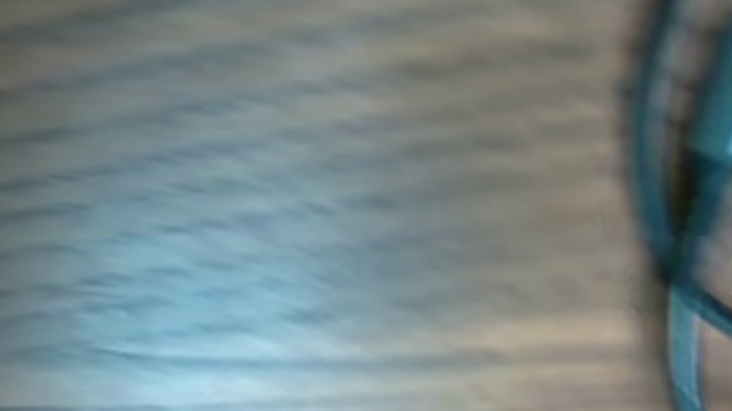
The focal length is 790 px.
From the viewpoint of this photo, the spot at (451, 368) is 6.2 inches away.
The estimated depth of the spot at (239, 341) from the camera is 5.6 inches.
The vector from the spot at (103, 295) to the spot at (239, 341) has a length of 1.0 inches.
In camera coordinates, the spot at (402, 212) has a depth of 5.3 inches.
